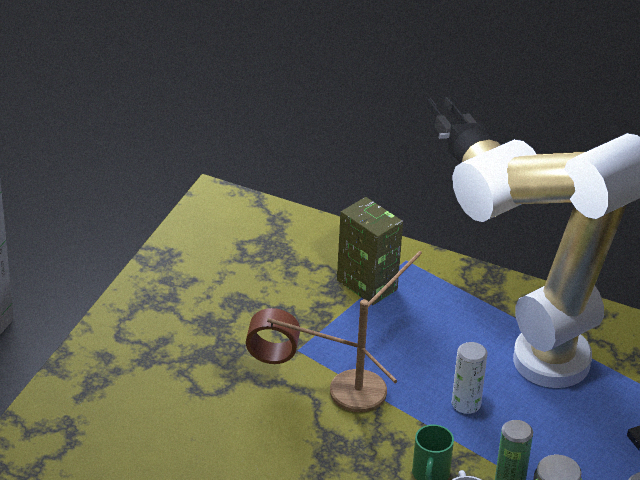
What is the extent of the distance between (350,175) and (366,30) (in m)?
0.693

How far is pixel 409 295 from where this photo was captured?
356.4 cm

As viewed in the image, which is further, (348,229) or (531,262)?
(531,262)

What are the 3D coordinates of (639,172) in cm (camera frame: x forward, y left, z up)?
(304.7, -52.4, 11.1)

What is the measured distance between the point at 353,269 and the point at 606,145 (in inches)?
25.69

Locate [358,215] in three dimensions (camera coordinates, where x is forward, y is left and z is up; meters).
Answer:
(3.472, -0.072, 0.046)

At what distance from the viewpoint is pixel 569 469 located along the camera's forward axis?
310.0cm

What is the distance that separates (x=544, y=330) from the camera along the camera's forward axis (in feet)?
10.855

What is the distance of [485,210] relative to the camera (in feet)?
10.362

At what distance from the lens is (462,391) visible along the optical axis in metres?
3.287

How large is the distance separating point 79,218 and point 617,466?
1912 mm

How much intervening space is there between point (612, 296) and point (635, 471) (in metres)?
1.361

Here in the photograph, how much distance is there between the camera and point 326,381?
3.376 meters

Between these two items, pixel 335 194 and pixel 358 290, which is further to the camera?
pixel 335 194

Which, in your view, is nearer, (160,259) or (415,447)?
(415,447)

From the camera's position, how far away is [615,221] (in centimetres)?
311.8

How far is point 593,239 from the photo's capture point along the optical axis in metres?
3.144

